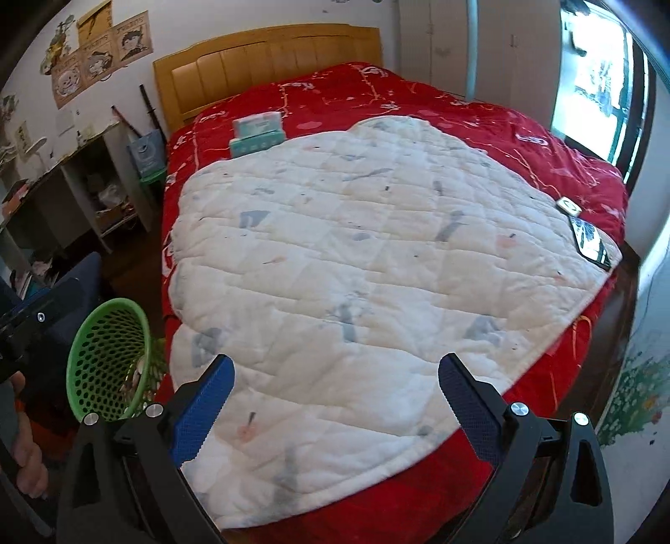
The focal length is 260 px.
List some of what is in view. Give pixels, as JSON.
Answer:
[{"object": "phone", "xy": [591, 243]}]

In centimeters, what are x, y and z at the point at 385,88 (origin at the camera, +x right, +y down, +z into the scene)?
(31.2, -121.1, 123.0)

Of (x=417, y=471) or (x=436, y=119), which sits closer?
(x=417, y=471)

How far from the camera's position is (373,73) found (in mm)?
1294

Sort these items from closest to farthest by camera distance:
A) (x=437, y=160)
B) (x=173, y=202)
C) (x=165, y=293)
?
(x=165, y=293) → (x=437, y=160) → (x=173, y=202)

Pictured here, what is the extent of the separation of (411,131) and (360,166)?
330mm

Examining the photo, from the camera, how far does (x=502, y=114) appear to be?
0.867 metres

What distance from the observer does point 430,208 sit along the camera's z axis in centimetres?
35.6

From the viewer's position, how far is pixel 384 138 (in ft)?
1.951

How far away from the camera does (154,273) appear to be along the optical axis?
1.090 metres

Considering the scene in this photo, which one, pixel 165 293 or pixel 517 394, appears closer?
pixel 517 394

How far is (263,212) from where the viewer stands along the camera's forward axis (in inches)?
14.11

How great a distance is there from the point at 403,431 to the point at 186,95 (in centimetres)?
194.7

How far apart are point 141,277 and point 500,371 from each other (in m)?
1.473

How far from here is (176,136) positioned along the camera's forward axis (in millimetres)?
1167

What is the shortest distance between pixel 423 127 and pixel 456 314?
2.301 ft

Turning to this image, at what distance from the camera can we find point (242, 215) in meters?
0.351

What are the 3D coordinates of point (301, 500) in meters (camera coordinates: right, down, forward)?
(-0.020, 0.133, 0.117)
